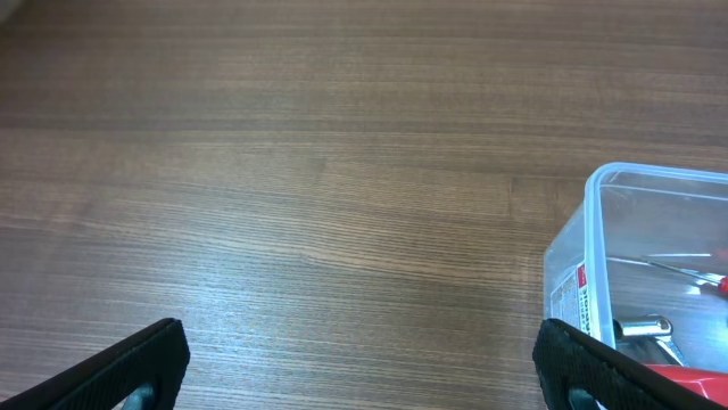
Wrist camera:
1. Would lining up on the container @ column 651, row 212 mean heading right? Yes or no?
yes
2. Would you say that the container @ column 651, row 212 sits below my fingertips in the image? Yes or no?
no
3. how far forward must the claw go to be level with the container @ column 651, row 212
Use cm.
12.8
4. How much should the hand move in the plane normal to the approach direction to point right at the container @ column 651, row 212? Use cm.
right by 17.5, down by 2.9
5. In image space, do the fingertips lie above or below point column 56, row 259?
below
